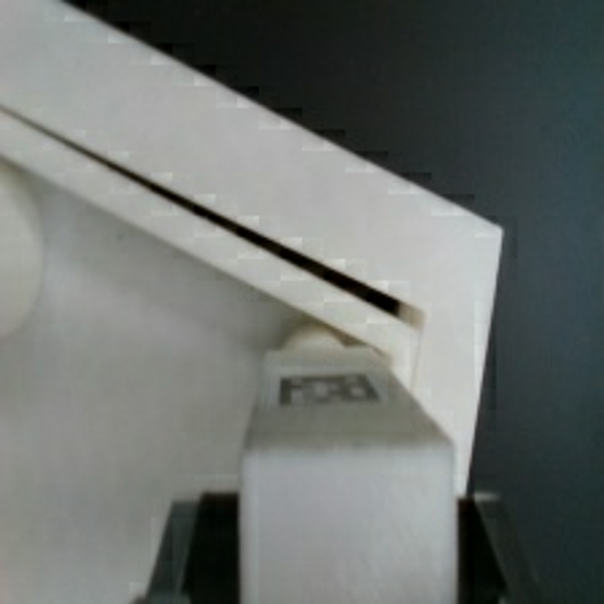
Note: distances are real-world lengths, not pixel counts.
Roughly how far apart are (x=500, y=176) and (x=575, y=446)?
6.5 centimetres

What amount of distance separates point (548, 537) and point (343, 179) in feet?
0.38

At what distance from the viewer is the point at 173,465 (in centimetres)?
15.4

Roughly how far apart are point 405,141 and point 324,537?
4.35 inches

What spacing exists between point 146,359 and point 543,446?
0.485ft

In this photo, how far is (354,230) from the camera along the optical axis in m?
0.13

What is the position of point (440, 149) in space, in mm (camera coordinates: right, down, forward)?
(49, -30, 156)

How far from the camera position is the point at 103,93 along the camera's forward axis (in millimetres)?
121

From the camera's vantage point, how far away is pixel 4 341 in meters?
0.15

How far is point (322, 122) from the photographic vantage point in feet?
0.50

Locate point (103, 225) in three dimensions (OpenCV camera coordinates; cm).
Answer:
(-7.1, -1.4, 14.9)

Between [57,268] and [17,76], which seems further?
[57,268]

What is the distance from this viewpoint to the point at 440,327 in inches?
5.06

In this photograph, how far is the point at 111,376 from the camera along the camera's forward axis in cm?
15.2

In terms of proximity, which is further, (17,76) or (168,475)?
(168,475)

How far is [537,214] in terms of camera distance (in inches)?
6.25

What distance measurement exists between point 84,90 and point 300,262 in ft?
0.22

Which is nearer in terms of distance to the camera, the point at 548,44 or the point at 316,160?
the point at 316,160

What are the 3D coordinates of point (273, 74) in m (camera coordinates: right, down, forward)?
(-0.012, -0.045, 0.152)

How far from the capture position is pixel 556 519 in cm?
16.3

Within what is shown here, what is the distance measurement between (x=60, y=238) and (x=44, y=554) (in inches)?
2.52
